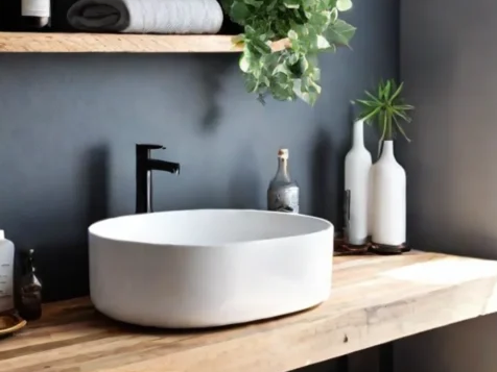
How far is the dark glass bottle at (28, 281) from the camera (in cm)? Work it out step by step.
Opposite edges: (28, 249), (28, 321)
Real size ≈ 14.7 cm
Size in pixels = 321 - 249 = 72 px
Focal length ≈ 1150 px
Distance from the camera = focal length × real size / size in pixels = 1150 × 14.7 / 72 = 234.8 cm
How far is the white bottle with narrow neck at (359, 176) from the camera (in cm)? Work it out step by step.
Opposite edges: (359, 119), (354, 247)
Real size ≈ 35.9 cm
Size in pixels = √((359 - 354)² + (247 - 119)²) = 128 px
Distance from the camera = focal length × real size / size in pixels = 1150 × 35.9 / 128 = 322.5 cm
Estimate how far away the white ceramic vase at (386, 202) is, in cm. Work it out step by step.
Opposite edges: (389, 139), (389, 252)
Real size ≈ 31.4 cm
Size in pixels = 252 - 139 = 113 px
Distance from the camera = focal length × real size / size in pixels = 1150 × 31.4 / 113 = 319.6 cm
